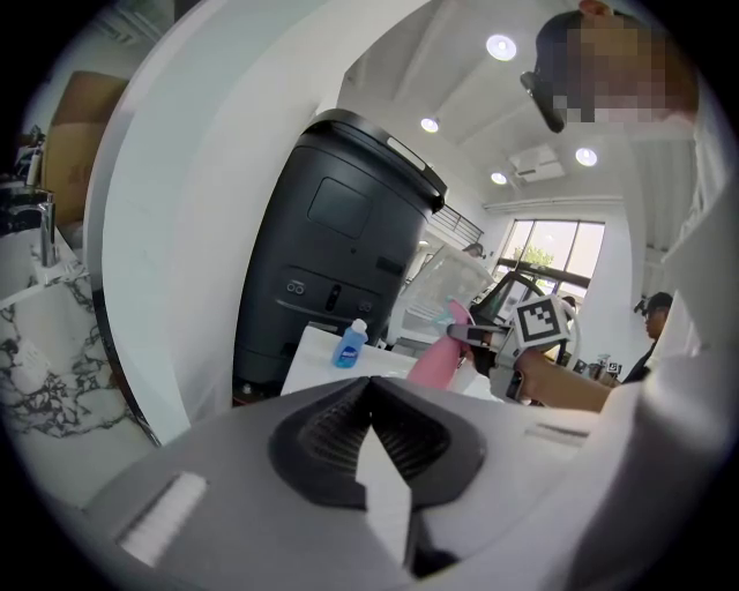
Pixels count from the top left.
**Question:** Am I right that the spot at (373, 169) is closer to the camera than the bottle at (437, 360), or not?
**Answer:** no

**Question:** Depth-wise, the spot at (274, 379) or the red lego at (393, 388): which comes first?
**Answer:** not in frame

